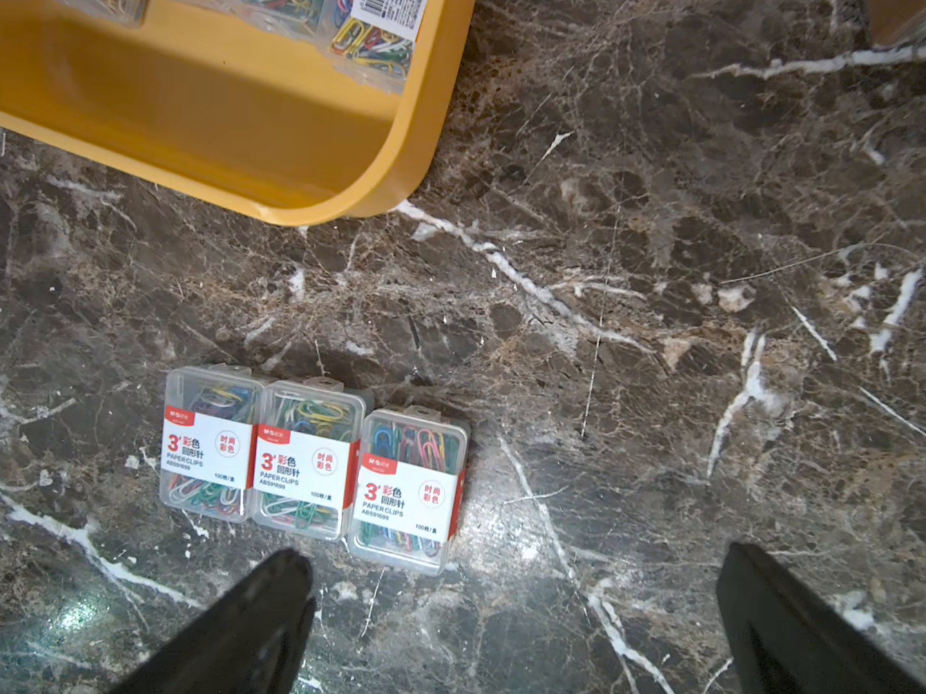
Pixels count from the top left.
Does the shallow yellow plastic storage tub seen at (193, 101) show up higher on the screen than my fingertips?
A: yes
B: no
A
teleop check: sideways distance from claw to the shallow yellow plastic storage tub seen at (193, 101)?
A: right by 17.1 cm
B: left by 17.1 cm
B
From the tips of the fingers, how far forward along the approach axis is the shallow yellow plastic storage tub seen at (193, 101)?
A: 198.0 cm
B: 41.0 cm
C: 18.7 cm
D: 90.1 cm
C
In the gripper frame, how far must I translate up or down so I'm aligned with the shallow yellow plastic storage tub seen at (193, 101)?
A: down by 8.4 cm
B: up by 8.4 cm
B
